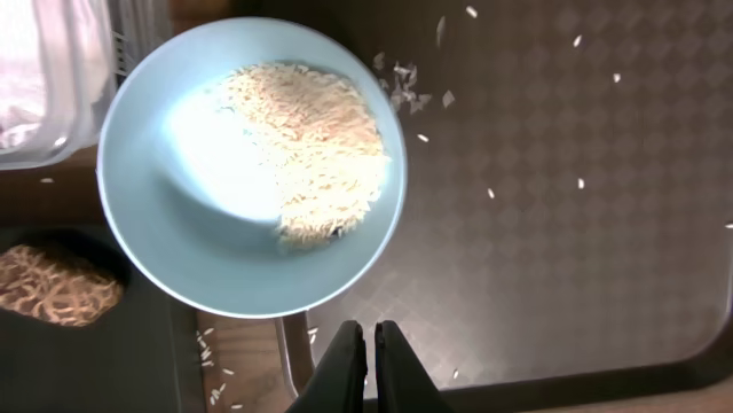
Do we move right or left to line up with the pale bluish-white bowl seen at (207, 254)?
Left.
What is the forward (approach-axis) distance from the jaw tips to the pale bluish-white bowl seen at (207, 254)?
Approximately 0.076 metres.
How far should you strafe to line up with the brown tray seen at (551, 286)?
0.113 metres to the right.
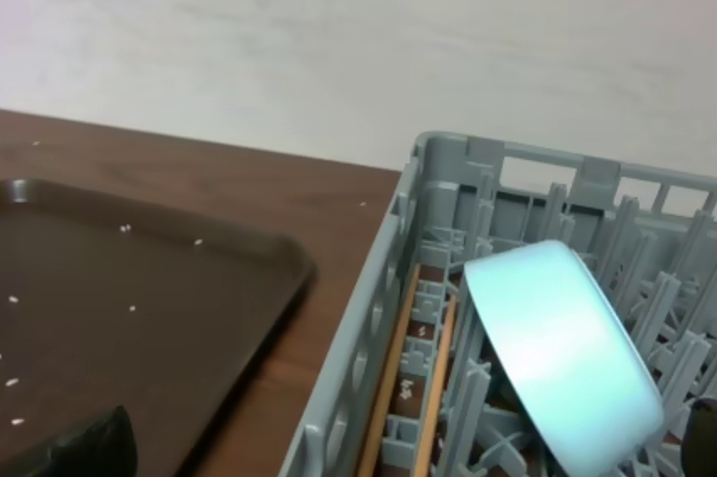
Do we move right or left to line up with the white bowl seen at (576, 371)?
Right.
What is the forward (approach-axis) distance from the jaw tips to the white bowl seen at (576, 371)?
Approximately 0.104 metres.
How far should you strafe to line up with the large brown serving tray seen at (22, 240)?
0.293 metres to the left.
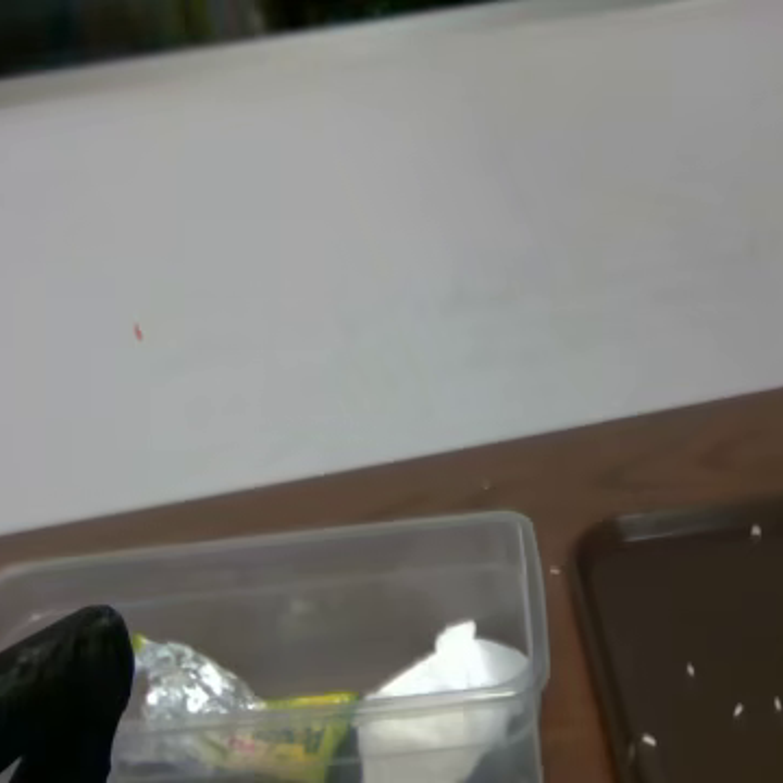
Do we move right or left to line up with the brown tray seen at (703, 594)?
Right.
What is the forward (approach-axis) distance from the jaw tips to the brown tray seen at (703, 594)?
Approximately 0.272 metres.
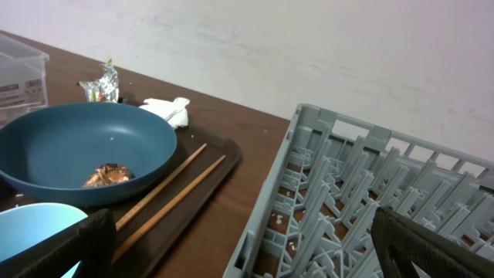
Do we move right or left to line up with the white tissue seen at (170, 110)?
Left.
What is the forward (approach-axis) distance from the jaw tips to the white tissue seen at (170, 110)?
Approximately 0.372 metres.
